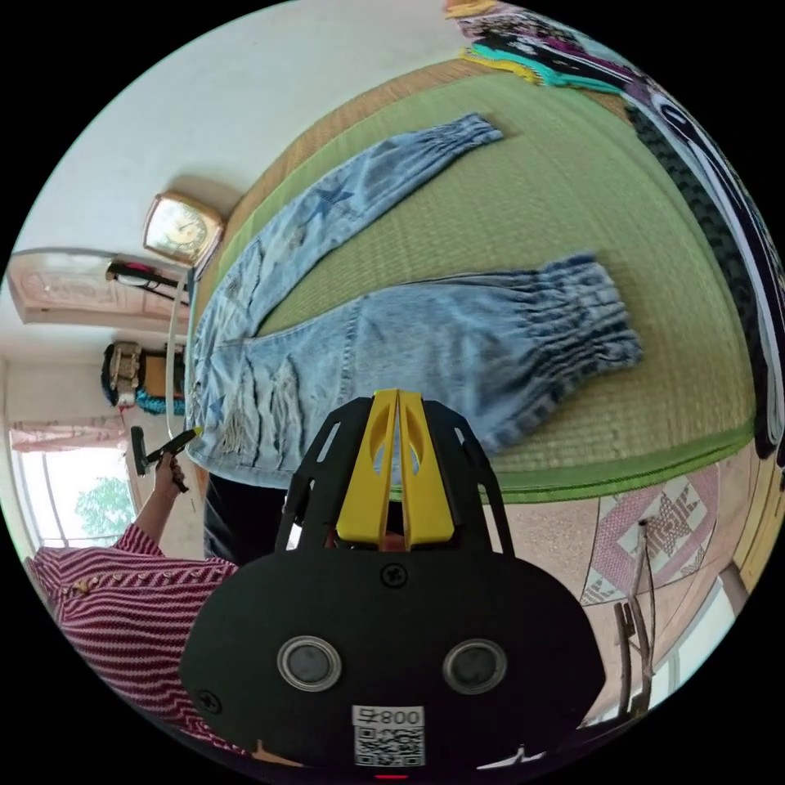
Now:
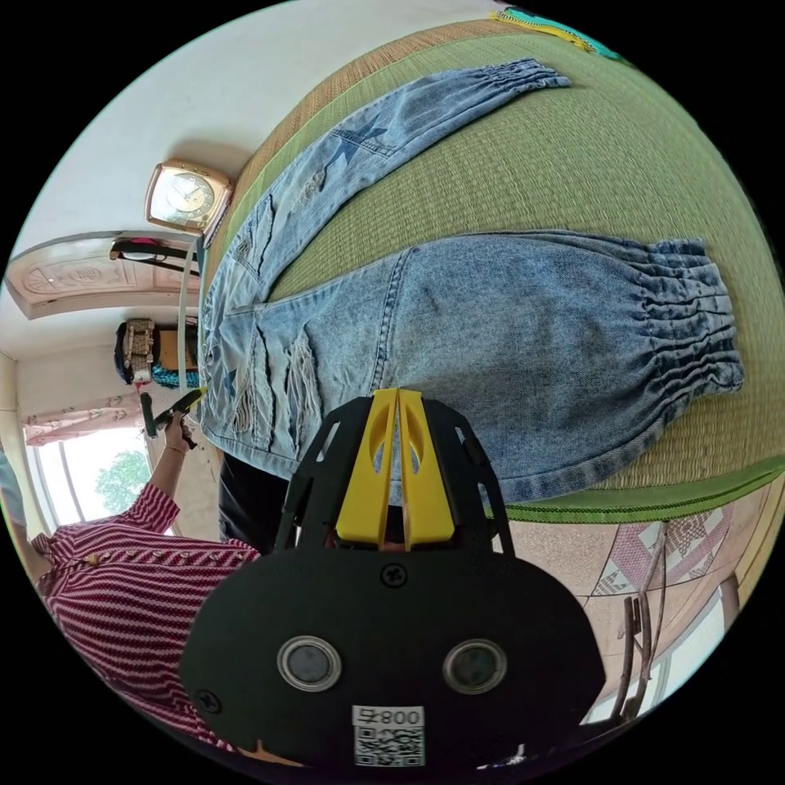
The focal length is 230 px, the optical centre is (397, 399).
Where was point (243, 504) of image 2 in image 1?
[225, 520]
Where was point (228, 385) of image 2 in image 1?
[217, 410]
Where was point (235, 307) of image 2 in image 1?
[225, 340]
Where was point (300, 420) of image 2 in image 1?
[283, 434]
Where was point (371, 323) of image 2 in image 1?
[337, 352]
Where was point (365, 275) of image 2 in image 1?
[332, 316]
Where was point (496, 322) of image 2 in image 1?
[423, 345]
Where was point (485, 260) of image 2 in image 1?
[410, 302]
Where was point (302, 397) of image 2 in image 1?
[285, 415]
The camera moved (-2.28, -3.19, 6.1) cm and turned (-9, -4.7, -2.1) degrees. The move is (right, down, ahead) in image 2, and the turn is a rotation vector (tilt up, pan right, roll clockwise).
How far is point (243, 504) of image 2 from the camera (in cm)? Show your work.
Same point in image 1: (225, 520)
Lens distortion: too large to triangulate
Depth by eye ≈ 48.8 cm
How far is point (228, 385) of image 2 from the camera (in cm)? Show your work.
Same point in image 1: (217, 410)
Lens distortion: too large to triangulate
Depth by eye ≈ 44.1 cm
